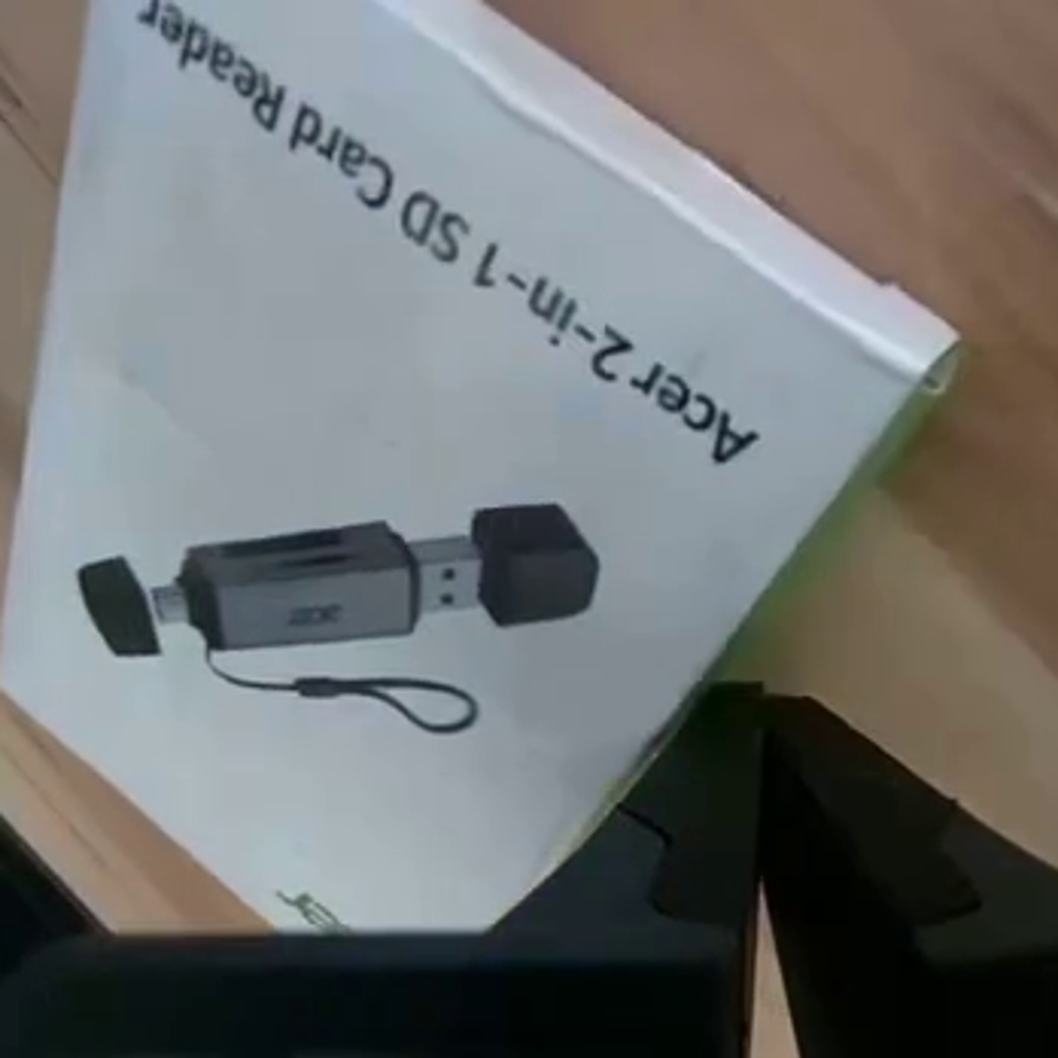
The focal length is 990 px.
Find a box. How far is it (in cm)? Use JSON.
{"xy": [475, 390], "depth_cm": 9.8}
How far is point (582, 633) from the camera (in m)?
0.104
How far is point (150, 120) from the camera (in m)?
0.101
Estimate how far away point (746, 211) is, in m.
0.086
